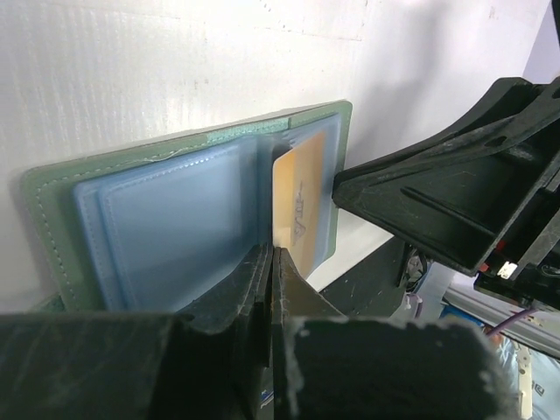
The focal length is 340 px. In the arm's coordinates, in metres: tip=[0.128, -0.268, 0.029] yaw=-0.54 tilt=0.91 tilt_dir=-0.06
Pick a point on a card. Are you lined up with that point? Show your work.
Card: pixel (298, 170)
Going straight down, the gripper lands at: (249, 237)
Gap right in the picture ≈ 0.027 m
Gap up in the picture ≈ 0.027 m
Picture right, in the arm's axes = (cos(yaw), sin(yaw)) = (cos(-0.54), sin(-0.54)) = (0.858, -0.514)
Picture up, in the arm's axes = (-sin(yaw), cos(yaw)) = (0.514, 0.858)
Move = gap right × picture right + gap up × picture up = 0.027 × (0.858, -0.514) + 0.027 × (0.514, 0.858) = (0.037, 0.009) m
Target = tip + move = (0.128, -0.268) + (0.037, 0.009) = (0.165, -0.259) m
Distance to move = √(0.037² + 0.009²) = 0.038 m
Lined up (within 0.02 m)? 0.038 ≥ 0.02, so no
